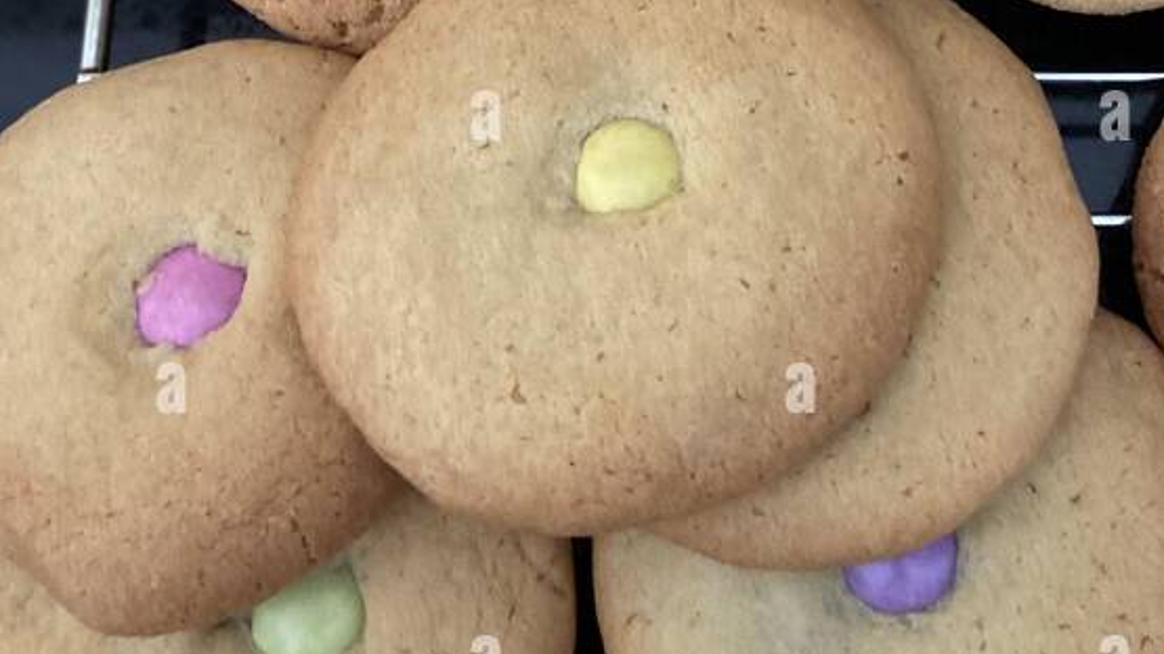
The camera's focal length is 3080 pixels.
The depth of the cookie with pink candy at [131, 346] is 36.2 centimetres.
